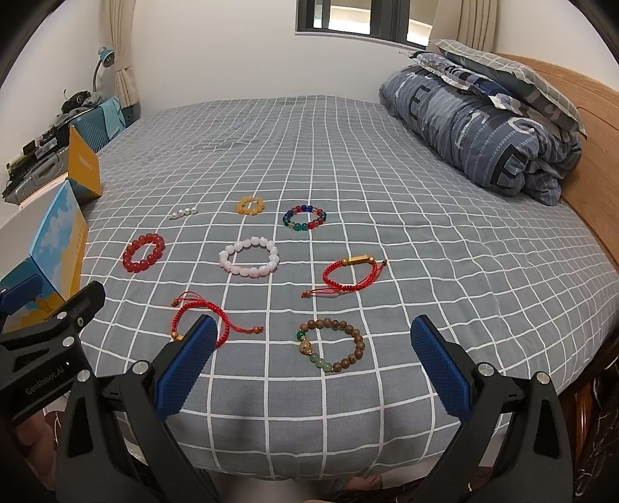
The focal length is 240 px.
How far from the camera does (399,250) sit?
1.041ft

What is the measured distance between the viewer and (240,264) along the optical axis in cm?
28.3

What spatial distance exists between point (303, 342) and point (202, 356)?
0.419ft

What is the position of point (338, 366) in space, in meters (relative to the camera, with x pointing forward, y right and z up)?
(0.190, 0.019, -0.098)

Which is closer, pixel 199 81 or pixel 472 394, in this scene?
pixel 472 394

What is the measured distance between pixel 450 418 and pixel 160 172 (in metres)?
0.734

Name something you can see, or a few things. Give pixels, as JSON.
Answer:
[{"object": "wooden headboard", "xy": [588, 155]}]

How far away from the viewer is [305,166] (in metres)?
0.525

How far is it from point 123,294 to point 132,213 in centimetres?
21.2

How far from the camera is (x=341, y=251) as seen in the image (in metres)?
0.309

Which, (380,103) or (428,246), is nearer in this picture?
(428,246)

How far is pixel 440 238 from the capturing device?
0.339 metres

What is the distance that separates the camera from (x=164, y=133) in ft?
2.578

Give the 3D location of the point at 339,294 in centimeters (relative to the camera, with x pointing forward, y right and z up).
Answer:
(25.9, 2.4, -4.5)

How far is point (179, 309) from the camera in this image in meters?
0.220

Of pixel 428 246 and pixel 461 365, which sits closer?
pixel 461 365

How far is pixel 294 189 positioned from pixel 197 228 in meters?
0.191

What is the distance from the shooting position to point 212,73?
902 millimetres
